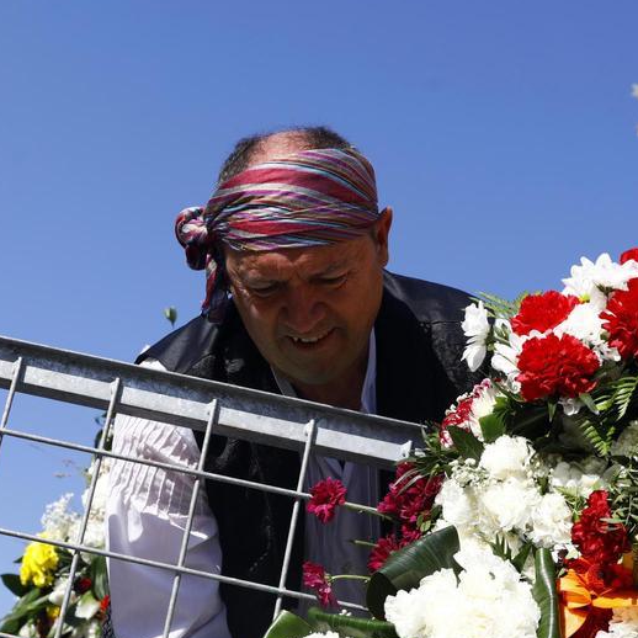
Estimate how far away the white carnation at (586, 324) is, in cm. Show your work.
Edges: (554, 333), (608, 333)
True size ~ 9.1 cm
Size in pixels = 608 - 554 = 54 px
Focal length ~ 1450 px
Distance = focal length * true size / size in pixels = 1450 * 9.1 / 54 = 244.4 cm
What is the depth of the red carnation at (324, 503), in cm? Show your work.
Edges: (339, 480), (312, 516)
True size ~ 7.7 cm
Size in pixels = sqrt((339 - 312)**2 + (516 - 480)**2) = 45 px
Distance = focal length * true size / size in pixels = 1450 * 7.7 / 45 = 248.1 cm
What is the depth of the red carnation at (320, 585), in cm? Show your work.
Edges: (307, 560), (328, 609)
True size ~ 9.5 cm
Size in pixels = sqrt((328 - 307)**2 + (609 - 560)**2) = 53 px
Distance = focal length * true size / size in pixels = 1450 * 9.5 / 53 = 259.9 cm
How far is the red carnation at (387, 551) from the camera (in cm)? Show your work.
Edges: (371, 572), (407, 540)
True size ~ 8.4 cm
Size in pixels = sqrt((407 - 371)**2 + (572 - 540)**2) = 48 px
Distance = focal length * true size / size in pixels = 1450 * 8.4 / 48 = 253.8 cm
